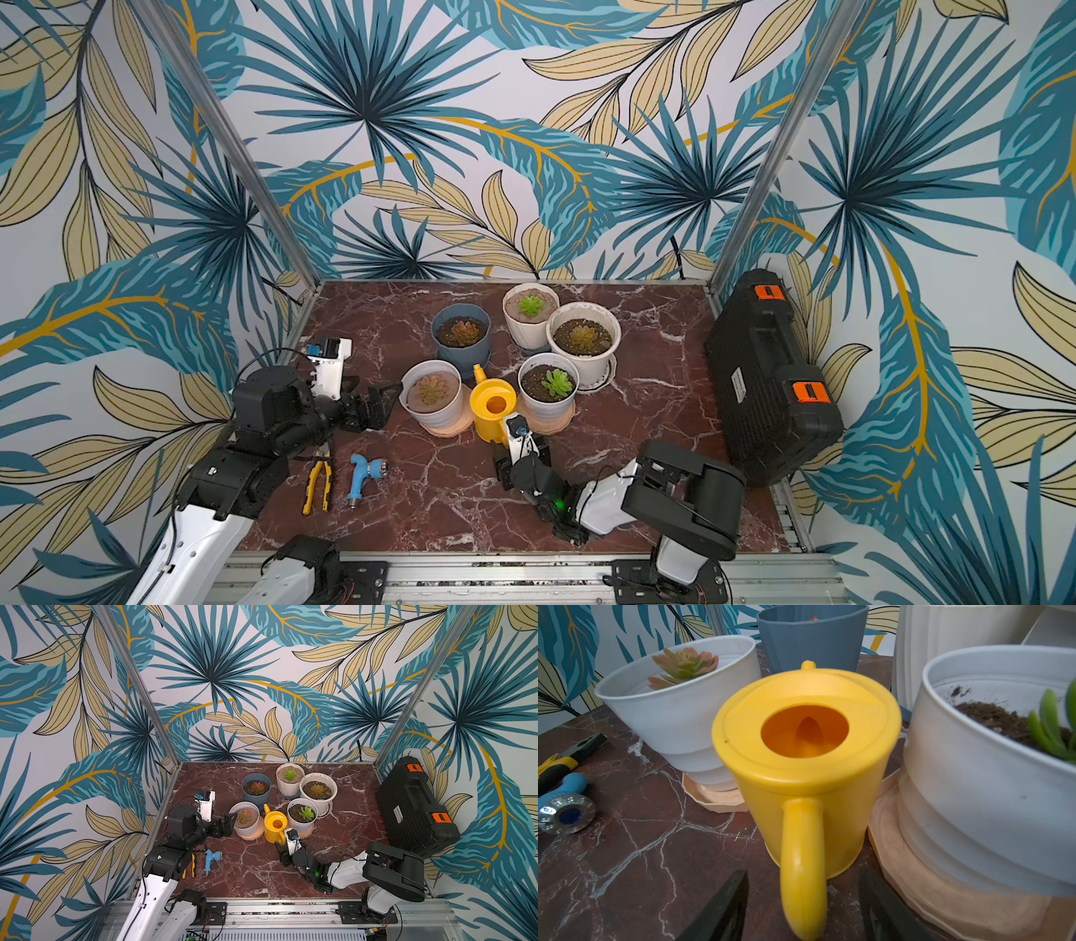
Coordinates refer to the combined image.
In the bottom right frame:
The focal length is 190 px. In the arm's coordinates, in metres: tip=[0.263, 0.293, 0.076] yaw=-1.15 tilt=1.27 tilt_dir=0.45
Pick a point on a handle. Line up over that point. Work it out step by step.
Handle: pixel (801, 866)
Where the gripper would land: (803, 878)
Gap right in the picture ≈ 0.003 m
Gap up in the picture ≈ -0.010 m, after correcting for the viewing angle (in raw pixels, the point is above the landing spot)
Picture right, in the arm's axes = (cos(yaw), sin(yaw)) = (cos(-1.15), sin(-1.15)) = (0.408, -0.913)
Picture up, in the arm's axes = (-sin(yaw), cos(yaw)) = (0.913, 0.408)
Move = gap right × picture right + gap up × picture up = 0.003 × (0.408, -0.913) + (-0.010) × (0.913, 0.408) = (-0.008, -0.007) m
Goal = tip + move = (0.263, 0.293) + (-0.008, -0.007) = (0.255, 0.286) m
Length of the move = √((-0.008)² + (-0.007)²) = 0.011 m
Lined up already (within 0.02 m)? 0.011 < 0.02, so yes
